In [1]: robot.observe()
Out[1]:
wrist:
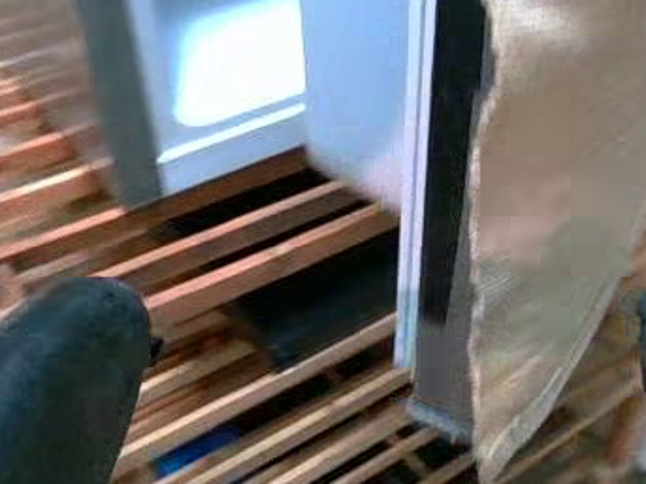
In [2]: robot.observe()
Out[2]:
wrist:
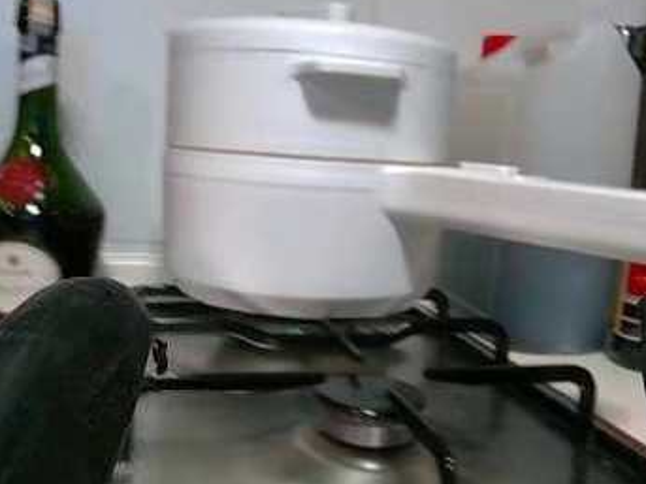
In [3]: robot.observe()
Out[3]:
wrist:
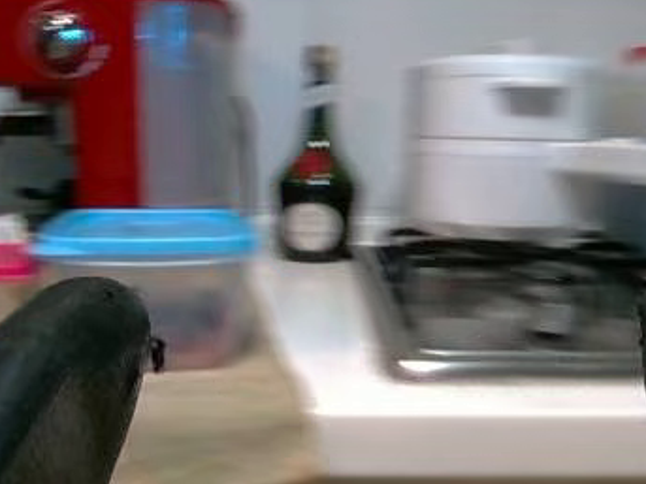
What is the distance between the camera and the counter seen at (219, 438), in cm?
38.0
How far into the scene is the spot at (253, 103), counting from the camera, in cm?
92.7
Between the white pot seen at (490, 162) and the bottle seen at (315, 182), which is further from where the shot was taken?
bottle
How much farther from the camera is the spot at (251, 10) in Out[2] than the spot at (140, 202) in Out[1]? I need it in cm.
28.4
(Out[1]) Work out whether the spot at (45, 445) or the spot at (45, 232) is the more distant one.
spot at (45, 232)
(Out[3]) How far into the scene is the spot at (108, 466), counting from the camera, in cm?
8.9
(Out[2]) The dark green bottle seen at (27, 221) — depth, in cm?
52.4
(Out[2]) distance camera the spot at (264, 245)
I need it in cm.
43.6
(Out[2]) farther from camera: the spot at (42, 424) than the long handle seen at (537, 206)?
no
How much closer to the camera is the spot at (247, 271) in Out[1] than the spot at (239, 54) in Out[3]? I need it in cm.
56.2
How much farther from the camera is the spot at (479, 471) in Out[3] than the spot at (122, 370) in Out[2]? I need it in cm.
31.4
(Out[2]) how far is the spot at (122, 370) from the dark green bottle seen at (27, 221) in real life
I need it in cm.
47.1
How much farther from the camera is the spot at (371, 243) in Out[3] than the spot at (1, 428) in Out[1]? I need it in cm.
81.3
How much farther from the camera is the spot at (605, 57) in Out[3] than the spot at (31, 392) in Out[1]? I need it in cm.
85.5
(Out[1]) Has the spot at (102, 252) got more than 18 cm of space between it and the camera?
yes
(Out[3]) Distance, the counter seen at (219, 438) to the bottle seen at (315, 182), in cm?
48.0
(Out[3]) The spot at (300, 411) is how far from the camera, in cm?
38.9
